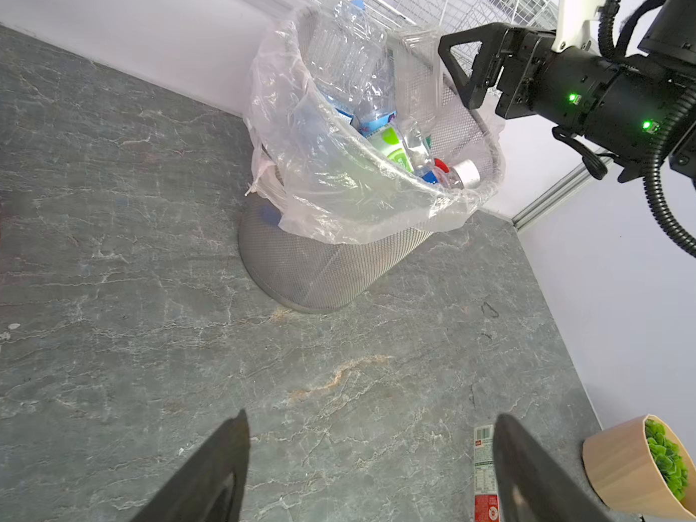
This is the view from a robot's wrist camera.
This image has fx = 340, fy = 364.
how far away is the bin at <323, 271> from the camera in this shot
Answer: 40.1 centimeters
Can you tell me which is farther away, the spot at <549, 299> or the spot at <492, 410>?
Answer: The spot at <549, 299>
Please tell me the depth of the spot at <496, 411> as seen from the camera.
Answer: 57.3 centimeters
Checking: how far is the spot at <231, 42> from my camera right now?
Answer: 54.9 centimeters
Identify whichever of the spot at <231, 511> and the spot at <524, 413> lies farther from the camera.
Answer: The spot at <524, 413>
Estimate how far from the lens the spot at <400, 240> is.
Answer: 36.1 centimeters
